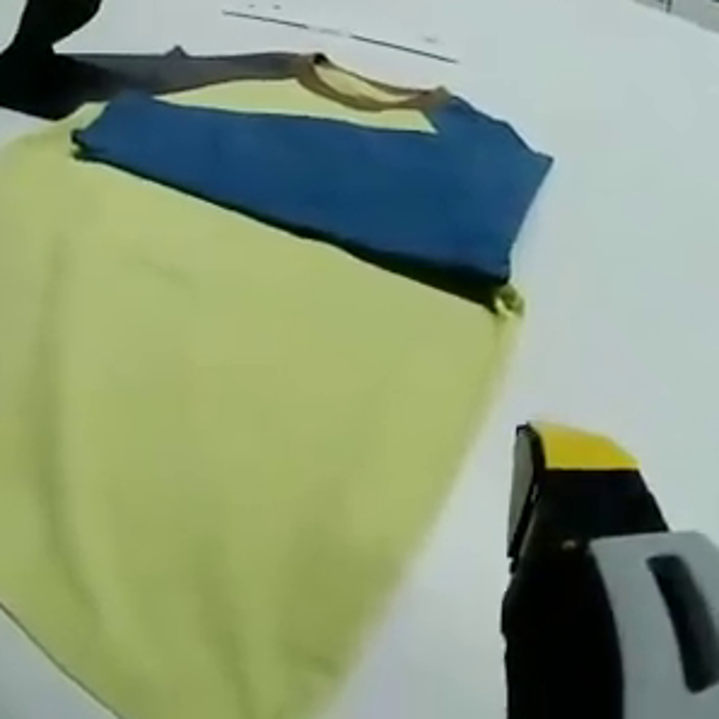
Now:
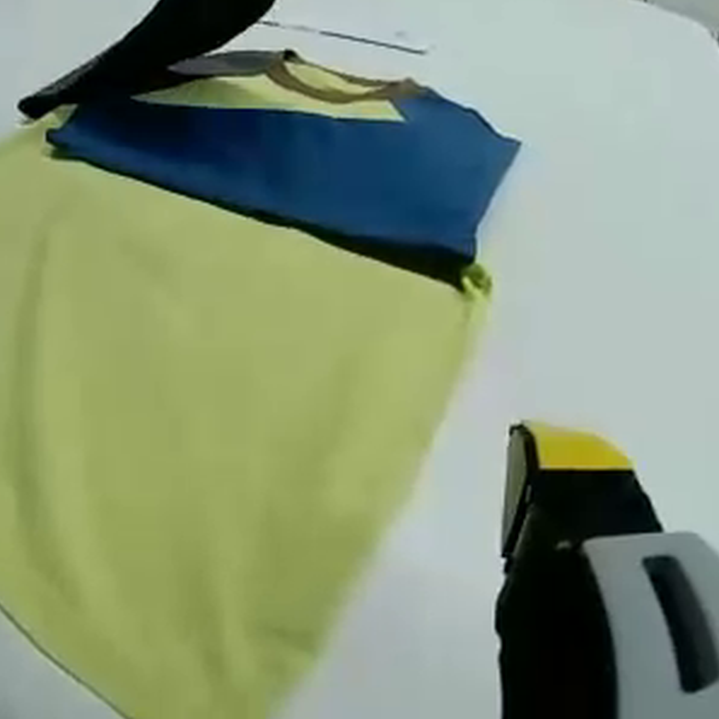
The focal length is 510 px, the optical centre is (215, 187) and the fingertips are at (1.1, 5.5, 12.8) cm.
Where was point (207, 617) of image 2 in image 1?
[227, 637]
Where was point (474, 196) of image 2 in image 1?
[506, 214]
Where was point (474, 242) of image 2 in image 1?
[507, 262]
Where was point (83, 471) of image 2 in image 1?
[103, 484]
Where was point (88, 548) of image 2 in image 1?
[106, 562]
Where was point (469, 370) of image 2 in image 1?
[499, 392]
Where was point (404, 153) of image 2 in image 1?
[435, 166]
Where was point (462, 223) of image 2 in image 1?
[495, 241]
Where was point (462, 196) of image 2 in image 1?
[494, 213]
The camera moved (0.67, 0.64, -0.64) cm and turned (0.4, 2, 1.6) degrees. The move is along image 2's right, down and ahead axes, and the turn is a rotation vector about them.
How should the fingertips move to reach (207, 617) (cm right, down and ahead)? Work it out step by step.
Same point in image 1: (227, 637)
Lens distortion: too large to triangulate
Depth by eye ≈ 12.3 cm
Right of the camera ≈ -0.3 cm
Down from the camera ≈ 14.1 cm
Offset = (right, down, depth) − fingertips = (-0.3, 14.1, 12.3) − (1.1, 5.5, 12.8) = (-1.4, 8.6, -0.5) cm
If I closed now, would that point be between the fingertips? no
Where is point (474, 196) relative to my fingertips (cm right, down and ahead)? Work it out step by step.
Same point in image 1: (506, 214)
Lens distortion: too large to triangulate
Depth by eye ≈ 27.3 cm
Right of the camera ≈ 15.2 cm
Down from the camera ≈ 0.5 cm
Offset = (right, down, depth) − fingertips = (15.2, 0.5, 27.3) − (1.1, 5.5, 12.8) = (14.1, -5.0, 14.5) cm
If I closed now, would that point be between the fingertips? no
